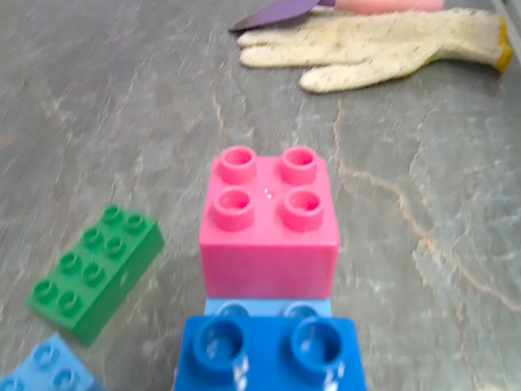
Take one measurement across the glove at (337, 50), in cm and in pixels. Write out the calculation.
Physical span ~ 22.6 cm
Endpoints: (241, 62), (506, 30)
Span in the image = sqrt((506 - 241)**2 + (62 - 30)**2) = 267 px
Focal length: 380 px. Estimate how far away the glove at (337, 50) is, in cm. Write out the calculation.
Distance = focal length * physical span / span in the image = 380 * 22.6 / 267 = 32.2 cm
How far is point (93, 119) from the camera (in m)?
0.312
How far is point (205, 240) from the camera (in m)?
0.082
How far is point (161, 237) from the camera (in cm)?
21.4
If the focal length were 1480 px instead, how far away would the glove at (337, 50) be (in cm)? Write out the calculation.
Distance = focal length * physical span / span in the image = 1480 * 22.6 / 267 = 125.3 cm
